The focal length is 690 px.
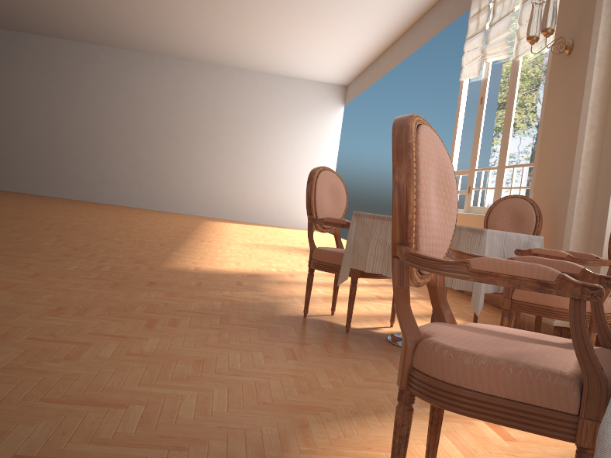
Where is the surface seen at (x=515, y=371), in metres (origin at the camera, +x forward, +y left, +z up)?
(1.30, -0.40, -0.27)

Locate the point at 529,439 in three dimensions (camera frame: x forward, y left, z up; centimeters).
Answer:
(227, -75, -70)

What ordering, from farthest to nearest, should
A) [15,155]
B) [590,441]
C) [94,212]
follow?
[15,155] → [94,212] → [590,441]

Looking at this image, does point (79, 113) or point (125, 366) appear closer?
point (125, 366)

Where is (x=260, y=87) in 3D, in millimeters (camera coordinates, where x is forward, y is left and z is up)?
(18223, 1197, 3741)

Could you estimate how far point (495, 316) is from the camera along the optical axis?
540 cm

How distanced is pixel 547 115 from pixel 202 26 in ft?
35.1

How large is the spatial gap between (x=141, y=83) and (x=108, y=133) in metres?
1.55

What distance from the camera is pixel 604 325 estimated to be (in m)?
1.66

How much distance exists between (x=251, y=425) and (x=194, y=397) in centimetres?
29

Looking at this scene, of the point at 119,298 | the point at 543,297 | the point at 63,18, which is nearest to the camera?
the point at 543,297

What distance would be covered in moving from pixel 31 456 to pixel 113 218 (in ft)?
35.0

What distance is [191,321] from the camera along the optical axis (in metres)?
3.60

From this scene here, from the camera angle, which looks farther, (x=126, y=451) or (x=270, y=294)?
(x=270, y=294)

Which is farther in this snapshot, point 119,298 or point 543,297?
point 119,298

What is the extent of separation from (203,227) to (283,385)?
10.5 metres

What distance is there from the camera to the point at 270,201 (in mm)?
18415

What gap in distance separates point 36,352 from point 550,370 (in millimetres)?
1973

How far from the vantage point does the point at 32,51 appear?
17590 mm

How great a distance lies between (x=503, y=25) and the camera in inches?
273

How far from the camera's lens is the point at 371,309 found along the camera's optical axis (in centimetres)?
488

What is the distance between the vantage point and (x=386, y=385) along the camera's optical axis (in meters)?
2.76

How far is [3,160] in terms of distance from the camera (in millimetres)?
17649
